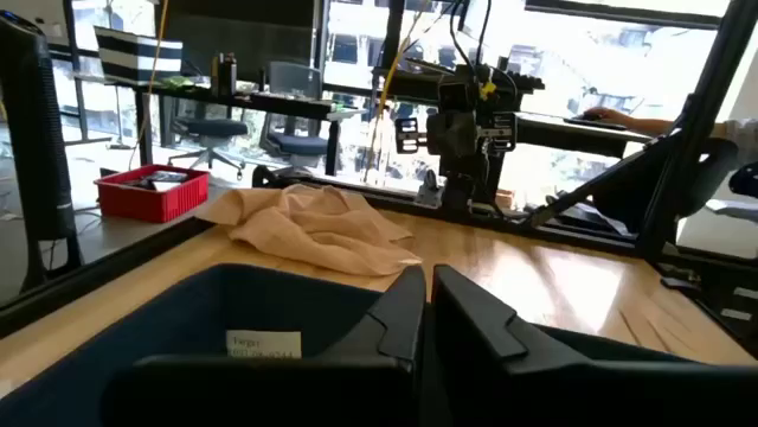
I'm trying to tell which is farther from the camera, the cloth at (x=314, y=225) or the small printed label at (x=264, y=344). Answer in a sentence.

Seen from the camera, of the cloth at (x=314, y=225) and the small printed label at (x=264, y=344) the further one is the cloth.

